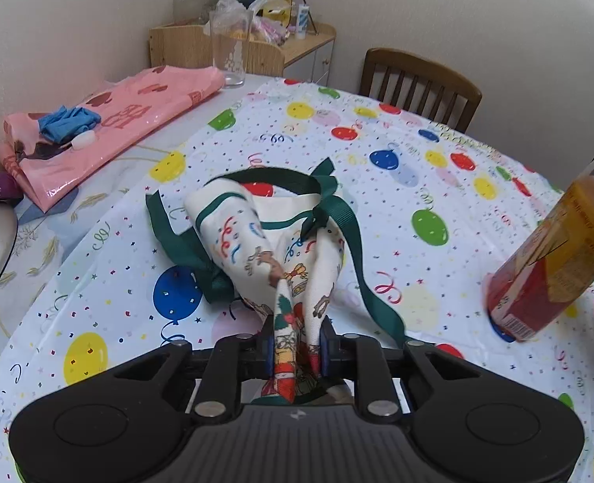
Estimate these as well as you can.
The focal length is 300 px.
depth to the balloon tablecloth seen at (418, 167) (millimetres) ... 346
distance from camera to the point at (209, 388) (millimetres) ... 63
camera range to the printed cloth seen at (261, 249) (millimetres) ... 138
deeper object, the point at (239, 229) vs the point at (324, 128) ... point at (324, 128)
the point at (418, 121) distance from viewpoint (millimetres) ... 448
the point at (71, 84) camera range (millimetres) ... 367
